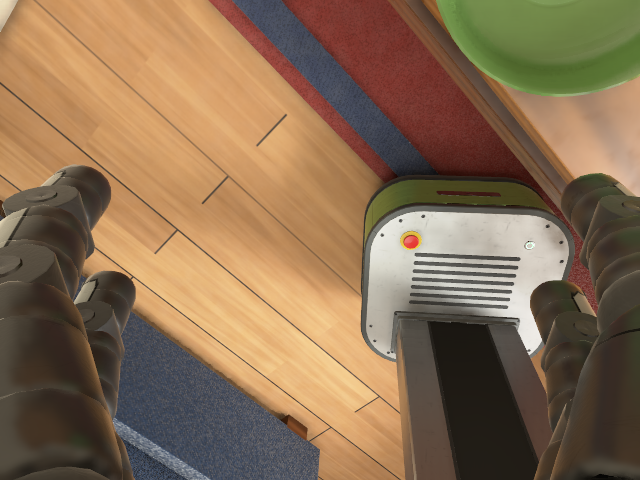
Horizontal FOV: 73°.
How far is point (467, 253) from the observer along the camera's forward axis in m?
0.96

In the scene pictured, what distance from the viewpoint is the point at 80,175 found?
11.8cm

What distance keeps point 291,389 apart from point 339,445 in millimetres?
332

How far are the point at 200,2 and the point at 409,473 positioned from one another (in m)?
1.09

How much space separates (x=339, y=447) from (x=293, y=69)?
53.99 inches

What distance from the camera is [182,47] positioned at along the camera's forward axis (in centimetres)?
105.0

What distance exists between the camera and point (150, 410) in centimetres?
119.1

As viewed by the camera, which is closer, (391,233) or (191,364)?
(391,233)

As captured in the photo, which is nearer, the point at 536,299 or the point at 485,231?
the point at 536,299

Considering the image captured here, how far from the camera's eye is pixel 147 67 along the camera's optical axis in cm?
107.7

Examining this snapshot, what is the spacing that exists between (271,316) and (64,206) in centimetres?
132.8

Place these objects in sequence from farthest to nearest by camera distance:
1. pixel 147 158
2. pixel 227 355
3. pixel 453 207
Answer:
1. pixel 227 355
2. pixel 147 158
3. pixel 453 207

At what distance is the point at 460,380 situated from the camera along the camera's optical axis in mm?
867

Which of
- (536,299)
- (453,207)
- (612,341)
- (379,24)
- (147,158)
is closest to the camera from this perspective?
(612,341)

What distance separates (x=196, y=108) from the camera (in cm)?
111.4

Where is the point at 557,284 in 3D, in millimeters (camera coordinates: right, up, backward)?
(76, -14, -138)

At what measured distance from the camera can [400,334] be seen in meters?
0.99

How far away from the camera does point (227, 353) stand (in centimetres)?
148.2

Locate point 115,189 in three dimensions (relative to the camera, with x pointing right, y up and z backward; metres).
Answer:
(-0.587, 0.145, -1.232)

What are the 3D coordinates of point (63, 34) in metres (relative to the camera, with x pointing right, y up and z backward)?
(-0.631, 0.505, -1.055)

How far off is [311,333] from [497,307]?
2.042ft

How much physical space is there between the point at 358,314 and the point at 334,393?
35.7 cm
